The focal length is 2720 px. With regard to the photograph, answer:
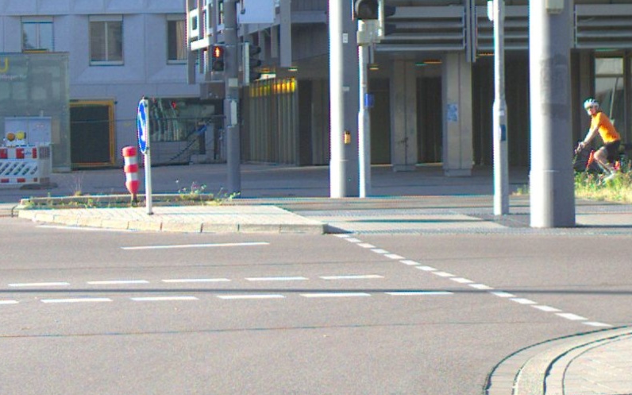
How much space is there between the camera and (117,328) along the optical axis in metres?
18.4

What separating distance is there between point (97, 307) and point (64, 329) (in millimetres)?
1961

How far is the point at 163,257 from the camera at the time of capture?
25504mm

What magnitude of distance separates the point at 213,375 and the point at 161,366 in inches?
19.8

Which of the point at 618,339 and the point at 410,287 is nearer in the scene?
the point at 618,339

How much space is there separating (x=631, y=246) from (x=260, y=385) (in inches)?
485

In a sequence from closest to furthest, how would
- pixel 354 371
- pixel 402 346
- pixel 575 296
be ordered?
pixel 354 371 < pixel 402 346 < pixel 575 296

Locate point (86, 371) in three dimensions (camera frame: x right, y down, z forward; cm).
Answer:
(-130, 98, 1536)

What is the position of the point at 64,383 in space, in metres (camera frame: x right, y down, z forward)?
(-1.37, 1.01, 14.82)

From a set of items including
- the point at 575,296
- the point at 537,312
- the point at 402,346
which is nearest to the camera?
the point at 402,346

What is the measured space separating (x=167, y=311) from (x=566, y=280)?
4.41 metres

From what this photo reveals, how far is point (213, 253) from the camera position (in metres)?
25.9

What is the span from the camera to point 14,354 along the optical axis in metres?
16.4

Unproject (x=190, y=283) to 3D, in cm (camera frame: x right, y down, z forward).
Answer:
(-105, 71, 2272)

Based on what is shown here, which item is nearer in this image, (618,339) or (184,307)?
(618,339)

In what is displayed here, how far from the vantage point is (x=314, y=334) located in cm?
1793

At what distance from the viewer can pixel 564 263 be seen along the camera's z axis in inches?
968

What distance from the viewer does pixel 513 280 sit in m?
22.8

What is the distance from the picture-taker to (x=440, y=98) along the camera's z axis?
7487 centimetres

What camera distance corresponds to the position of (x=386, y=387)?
14599 mm

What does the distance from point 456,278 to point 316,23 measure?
44.0 meters

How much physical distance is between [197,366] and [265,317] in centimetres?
391

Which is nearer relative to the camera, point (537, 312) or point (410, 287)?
point (537, 312)
